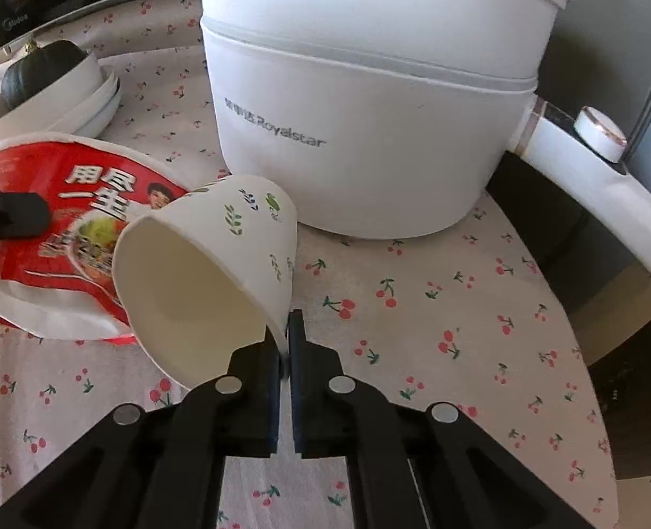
Q: What's the camera's distance to point [476, 121]? [millimetres] Return JSON.
A: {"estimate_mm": 131}
Q: How far away does point [40, 211] sit from the point where this was shot? [millimetres] Return JSON.
A: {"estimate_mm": 89}
Q: What's the depth of point [108, 137] in this frame? [millimetres] Return JSON.
A: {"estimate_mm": 246}
Q: What is the true 3D distance from point [27, 100] to point [476, 121]? [millimetres] Return JSON.
A: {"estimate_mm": 323}
